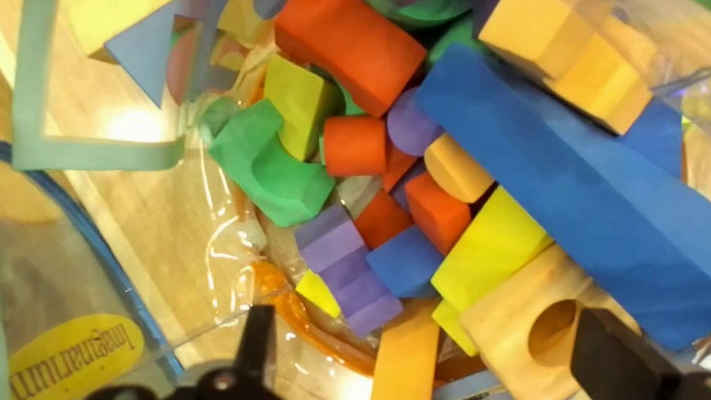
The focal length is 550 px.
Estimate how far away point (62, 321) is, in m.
0.34
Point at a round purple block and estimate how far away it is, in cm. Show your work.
Position in the image: (413, 123)
Edge pixels: (397, 100), (426, 150)
Size in pixels = √((426 - 397)² + (150 - 100)²) = 58 px
True size ≈ 3.1 cm
Distance from the camera = focal length · true size / size in pixels = 550 · 3.1 / 58 = 29.4 cm
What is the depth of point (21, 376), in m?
0.28
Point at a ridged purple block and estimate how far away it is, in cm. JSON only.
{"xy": [350, 271], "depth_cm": 34.8}
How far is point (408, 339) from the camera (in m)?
0.36
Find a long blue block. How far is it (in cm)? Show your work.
Position in the image: (587, 194)
Edge pixels: (545, 230), (629, 146)
Size in pixels = √((629 - 545)² + (230 - 146)²) = 119 px
True size ≈ 5.3 cm
Distance from the camera = focal length · true size / size in pixels = 550 · 5.3 / 119 = 24.5 cm
